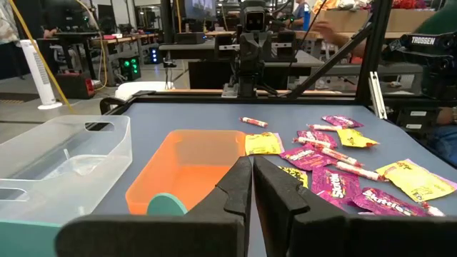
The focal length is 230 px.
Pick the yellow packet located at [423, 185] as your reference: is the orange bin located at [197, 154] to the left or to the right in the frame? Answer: left
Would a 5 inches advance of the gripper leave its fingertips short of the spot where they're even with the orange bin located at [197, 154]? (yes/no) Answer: yes
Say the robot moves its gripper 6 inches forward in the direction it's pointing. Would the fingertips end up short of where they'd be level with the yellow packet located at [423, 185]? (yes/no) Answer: yes
